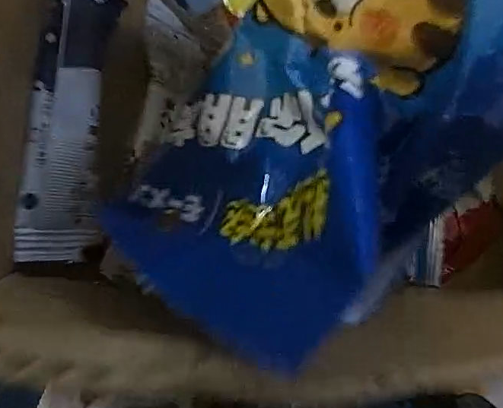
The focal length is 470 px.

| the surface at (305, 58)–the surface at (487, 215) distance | 129mm |
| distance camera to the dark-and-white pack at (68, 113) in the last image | 117mm |
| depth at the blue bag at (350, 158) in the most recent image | 59mm |
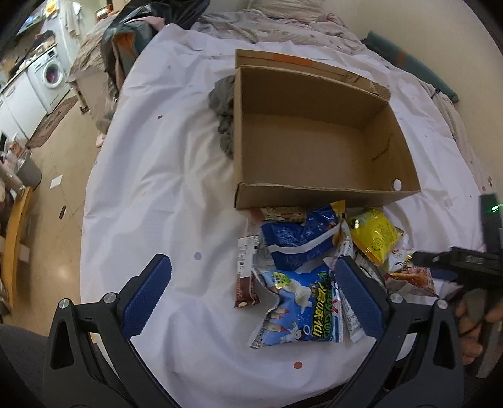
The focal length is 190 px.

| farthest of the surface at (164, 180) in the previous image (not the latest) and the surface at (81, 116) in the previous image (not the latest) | the surface at (81, 116) in the previous image (not the latest) |
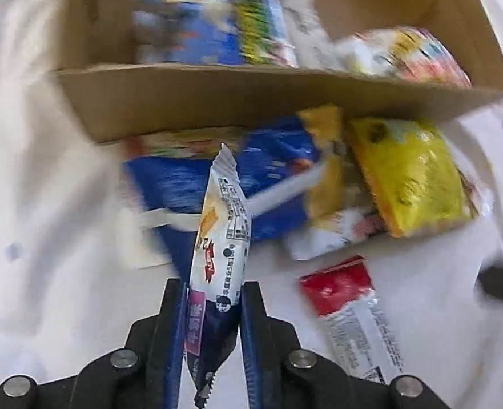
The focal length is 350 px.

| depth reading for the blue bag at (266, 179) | 163mm |
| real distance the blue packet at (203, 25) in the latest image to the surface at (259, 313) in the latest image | 150mm |
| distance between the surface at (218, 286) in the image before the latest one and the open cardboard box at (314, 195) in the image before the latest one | 155mm |
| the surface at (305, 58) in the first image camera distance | 67mm |
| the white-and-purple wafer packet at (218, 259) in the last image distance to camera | 113mm |
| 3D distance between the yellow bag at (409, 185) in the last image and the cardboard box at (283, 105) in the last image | 80mm |
